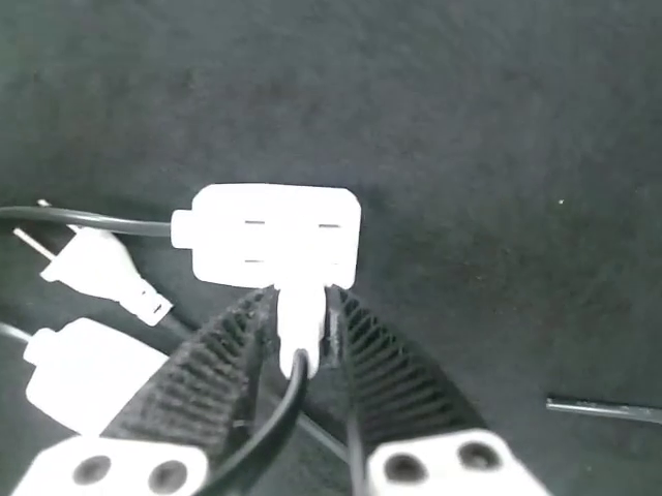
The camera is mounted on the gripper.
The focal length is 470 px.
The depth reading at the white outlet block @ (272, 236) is 14.1 centimeters.
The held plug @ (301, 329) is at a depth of 12.1 centimeters.
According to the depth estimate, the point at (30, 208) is 15.4 centimeters from the camera.
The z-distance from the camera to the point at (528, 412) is 17.6 centimeters.
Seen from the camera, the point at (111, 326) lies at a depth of 16.5 centimeters.
